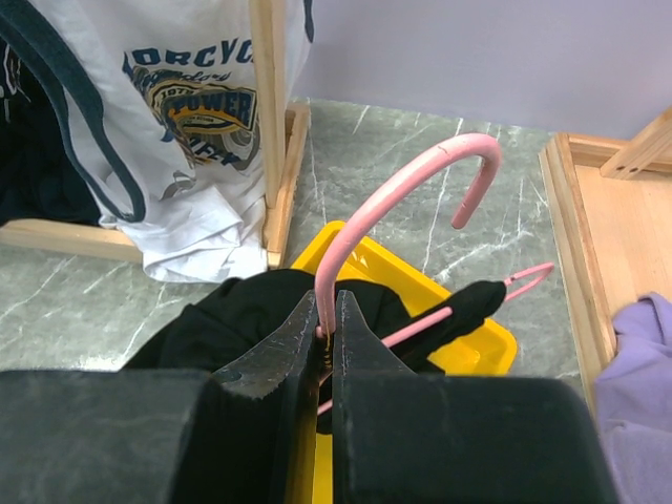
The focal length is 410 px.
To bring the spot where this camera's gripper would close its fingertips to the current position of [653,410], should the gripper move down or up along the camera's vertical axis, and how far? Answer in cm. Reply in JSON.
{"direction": "down", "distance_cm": 13.6}

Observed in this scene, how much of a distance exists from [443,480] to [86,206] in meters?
0.50

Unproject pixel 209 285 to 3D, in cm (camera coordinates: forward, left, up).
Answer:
(48.4, 15.8, -4.1)

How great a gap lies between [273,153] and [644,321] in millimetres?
483

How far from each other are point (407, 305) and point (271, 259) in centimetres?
17.3

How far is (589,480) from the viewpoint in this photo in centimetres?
2.9

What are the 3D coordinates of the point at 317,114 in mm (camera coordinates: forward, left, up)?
(613, 39, 201)

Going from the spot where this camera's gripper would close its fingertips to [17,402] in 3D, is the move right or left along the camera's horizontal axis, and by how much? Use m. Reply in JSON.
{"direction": "left", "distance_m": 0.021}

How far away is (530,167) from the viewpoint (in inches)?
24.47

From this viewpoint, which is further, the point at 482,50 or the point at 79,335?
the point at 482,50

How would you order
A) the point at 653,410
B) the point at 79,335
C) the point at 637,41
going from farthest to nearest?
1. the point at 637,41
2. the point at 79,335
3. the point at 653,410

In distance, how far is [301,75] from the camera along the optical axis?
1.953 ft

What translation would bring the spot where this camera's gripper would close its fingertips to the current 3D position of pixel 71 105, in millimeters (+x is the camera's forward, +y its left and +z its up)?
(139, 187, 120)

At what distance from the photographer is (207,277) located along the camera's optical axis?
0.45 m

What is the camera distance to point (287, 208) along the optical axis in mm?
481

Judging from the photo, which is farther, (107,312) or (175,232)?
(107,312)

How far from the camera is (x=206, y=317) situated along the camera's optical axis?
1.284ft

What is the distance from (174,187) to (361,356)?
391mm

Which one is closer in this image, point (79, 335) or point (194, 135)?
point (79, 335)

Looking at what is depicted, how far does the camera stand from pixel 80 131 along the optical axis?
30.9 cm

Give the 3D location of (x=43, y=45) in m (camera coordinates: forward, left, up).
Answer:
(0.227, 0.167, 0.113)

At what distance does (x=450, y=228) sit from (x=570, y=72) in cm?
27.0

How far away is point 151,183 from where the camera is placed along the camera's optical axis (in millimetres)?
406

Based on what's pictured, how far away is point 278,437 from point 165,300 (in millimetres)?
462

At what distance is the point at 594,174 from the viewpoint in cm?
62.2

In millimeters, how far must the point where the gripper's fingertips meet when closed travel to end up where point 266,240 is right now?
343

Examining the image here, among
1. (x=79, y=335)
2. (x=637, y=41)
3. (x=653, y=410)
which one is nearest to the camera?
(x=653, y=410)
